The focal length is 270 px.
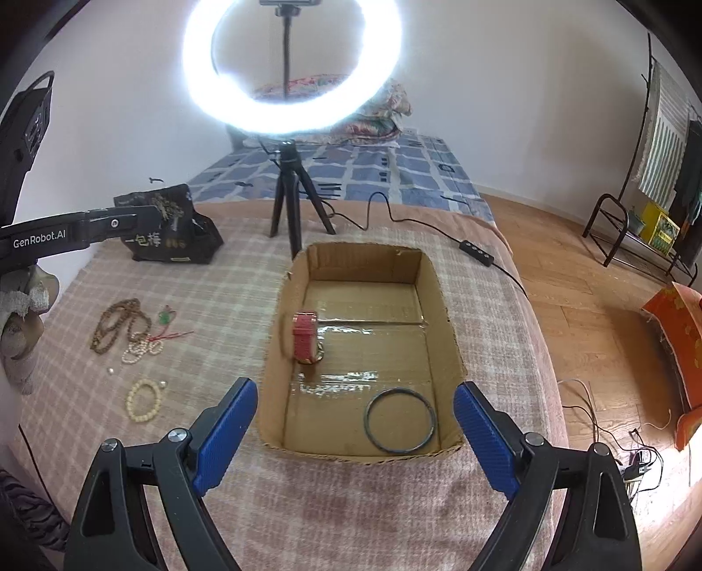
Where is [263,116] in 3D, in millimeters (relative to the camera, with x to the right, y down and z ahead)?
(-114, -239, 267)

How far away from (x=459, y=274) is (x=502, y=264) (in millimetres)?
108

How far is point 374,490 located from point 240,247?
431 millimetres

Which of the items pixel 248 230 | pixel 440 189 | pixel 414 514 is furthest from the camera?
pixel 440 189

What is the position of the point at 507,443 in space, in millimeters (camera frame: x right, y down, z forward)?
(48, 43, 66)

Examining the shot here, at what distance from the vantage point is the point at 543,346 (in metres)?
0.334

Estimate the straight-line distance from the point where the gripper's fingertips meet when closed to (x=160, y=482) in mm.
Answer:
99

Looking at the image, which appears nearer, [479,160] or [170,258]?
[170,258]

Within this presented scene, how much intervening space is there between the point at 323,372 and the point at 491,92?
1692 millimetres

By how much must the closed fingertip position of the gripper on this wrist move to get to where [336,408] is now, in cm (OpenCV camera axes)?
(-1.7, 6.8, 13.1)

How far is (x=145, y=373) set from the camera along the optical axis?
0.893 feet

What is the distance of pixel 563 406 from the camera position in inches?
22.35

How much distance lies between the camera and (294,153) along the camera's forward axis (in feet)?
1.081

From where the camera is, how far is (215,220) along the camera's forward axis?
0.521 metres

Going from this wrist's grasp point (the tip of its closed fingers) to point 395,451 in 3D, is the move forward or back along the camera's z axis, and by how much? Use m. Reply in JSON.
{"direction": "forward", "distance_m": 0.097}

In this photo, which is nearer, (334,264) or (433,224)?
(334,264)

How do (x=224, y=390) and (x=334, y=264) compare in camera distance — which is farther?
(x=334, y=264)

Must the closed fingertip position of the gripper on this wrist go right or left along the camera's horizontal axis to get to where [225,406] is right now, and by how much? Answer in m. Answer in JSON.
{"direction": "left", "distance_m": 0.046}

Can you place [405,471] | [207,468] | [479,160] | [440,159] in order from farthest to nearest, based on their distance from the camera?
[479,160] > [440,159] > [405,471] > [207,468]

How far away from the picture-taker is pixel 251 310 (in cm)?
35.2

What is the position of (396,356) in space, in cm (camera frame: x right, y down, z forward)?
(5.1, 5.9, 30.4)

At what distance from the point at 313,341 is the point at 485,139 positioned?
5.411ft

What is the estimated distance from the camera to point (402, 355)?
0.306 meters

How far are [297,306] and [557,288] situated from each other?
111.6 centimetres

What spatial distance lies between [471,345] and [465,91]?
153.9cm

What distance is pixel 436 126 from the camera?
126.8 cm

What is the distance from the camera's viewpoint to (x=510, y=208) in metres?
1.404
